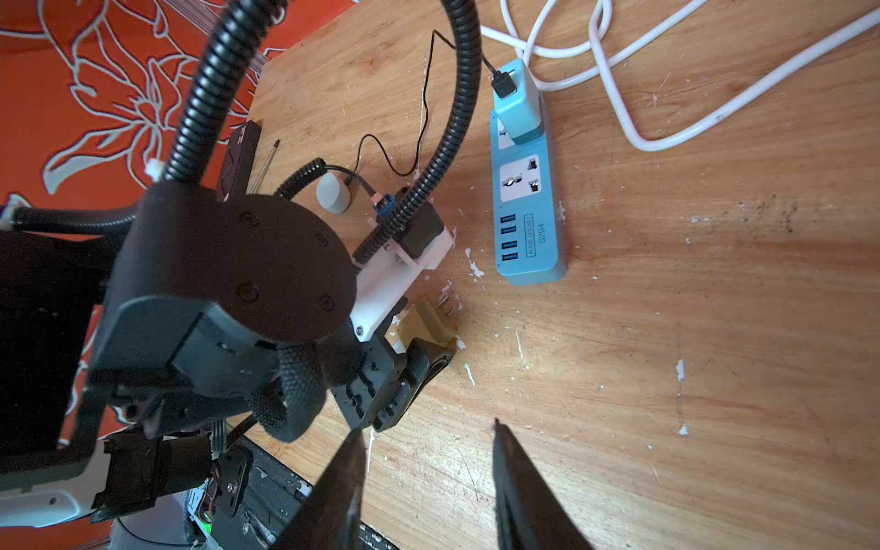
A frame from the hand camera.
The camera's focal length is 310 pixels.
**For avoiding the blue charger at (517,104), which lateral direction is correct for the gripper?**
Left

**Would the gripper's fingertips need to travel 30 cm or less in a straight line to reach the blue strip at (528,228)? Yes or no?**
Yes

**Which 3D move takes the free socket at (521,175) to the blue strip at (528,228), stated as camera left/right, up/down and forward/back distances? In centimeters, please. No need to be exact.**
0 cm to the right / 4 cm down / 1 cm back

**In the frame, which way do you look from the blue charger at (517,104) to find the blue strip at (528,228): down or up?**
Down

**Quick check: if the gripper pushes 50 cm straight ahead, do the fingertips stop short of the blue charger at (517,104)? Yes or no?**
No

